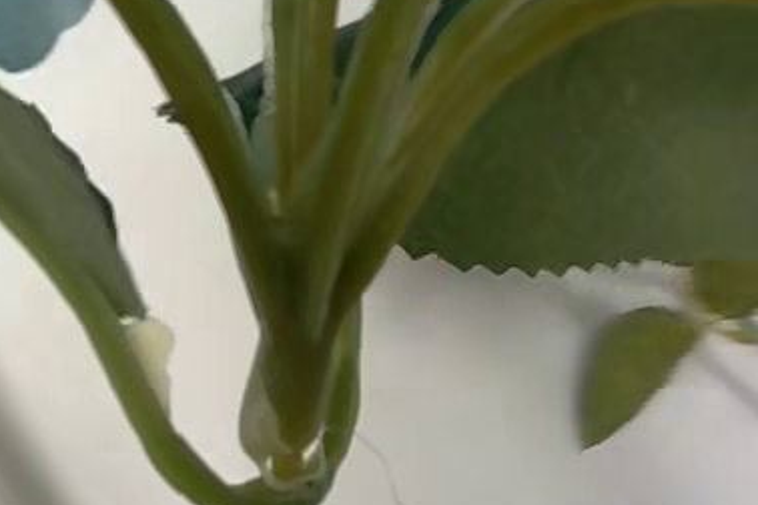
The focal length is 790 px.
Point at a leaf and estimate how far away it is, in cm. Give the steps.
Position in the image: (632, 361)
Endpoints: (580, 415), (674, 311)
Apparent size = sqrt((674 - 580)^2 + (415 - 311)^2) = 140 px
Physical size ≈ 5.4 cm
Depth = focal length * physical size / apparent size = 790 * 5.4 / 140 = 30.5 cm
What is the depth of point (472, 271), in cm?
29.1
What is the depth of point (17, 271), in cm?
28.3
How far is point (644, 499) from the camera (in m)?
0.28
